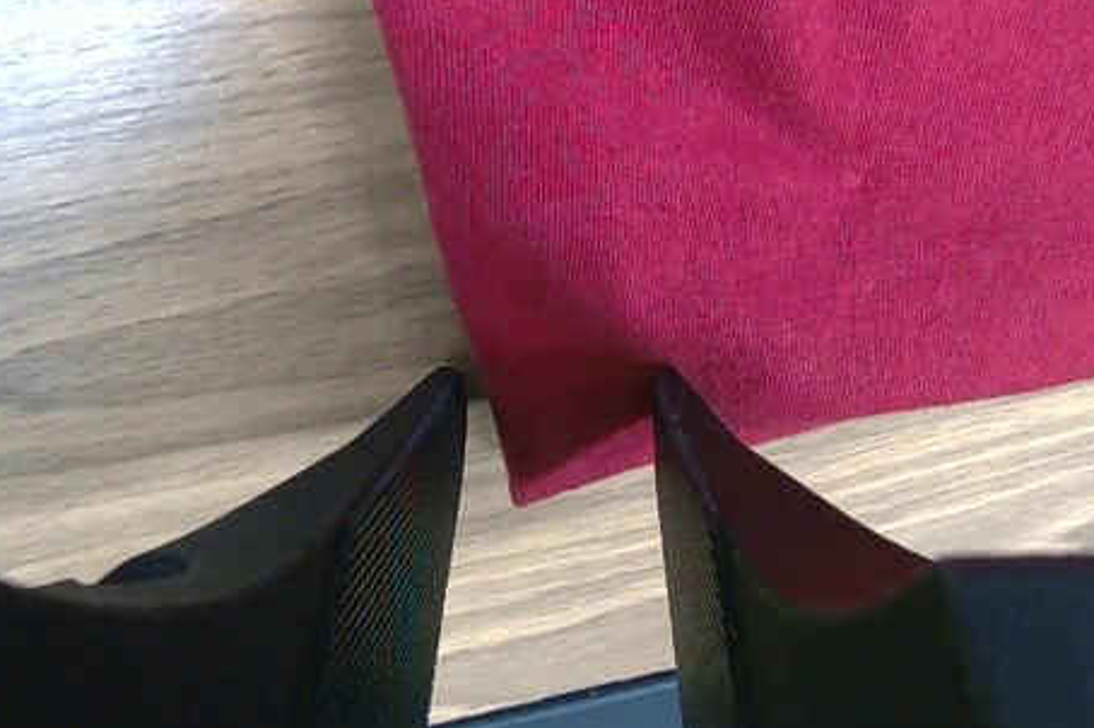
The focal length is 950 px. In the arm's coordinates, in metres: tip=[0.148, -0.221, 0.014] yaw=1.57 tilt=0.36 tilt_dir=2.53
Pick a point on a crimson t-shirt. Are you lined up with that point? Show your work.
Crimson t-shirt: pixel (851, 44)
Going straight down, the gripper lands at: (551, 390)
Offset right in the image ≈ 0.042 m
Offset up in the image ≈ 0.053 m
Image right, in the arm's axes = (cos(yaw), sin(yaw)) = (cos(1.57), sin(1.57)) = (0.001, 1.000)
Image up, in the arm's axes = (-sin(yaw), cos(yaw)) = (-1.000, 0.001)
Move = offset right · image right + offset up · image up = 0.042 · (0.001, 1.000) + 0.053 · (-1.000, 0.001) = (-0.053, 0.042) m
New position = tip + move = (0.148, -0.221) + (-0.053, 0.042) = (0.095, -0.179) m
Distance to move = √((-0.053)² + 0.042²) = 0.068 m
Lined up (within 0.02 m)? 0.068 ≥ 0.02, so no
